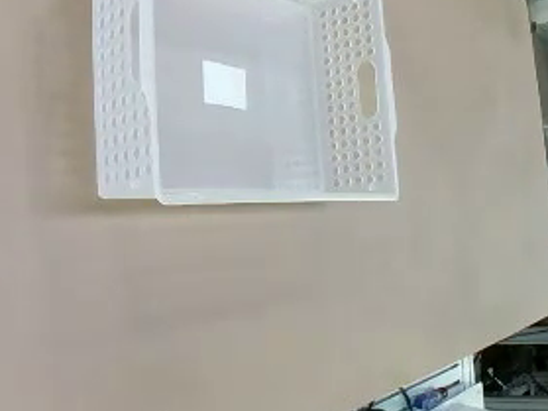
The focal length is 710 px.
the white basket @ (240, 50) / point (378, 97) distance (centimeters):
14.0
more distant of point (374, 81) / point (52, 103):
point (374, 81)
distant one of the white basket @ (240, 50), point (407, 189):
point (407, 189)
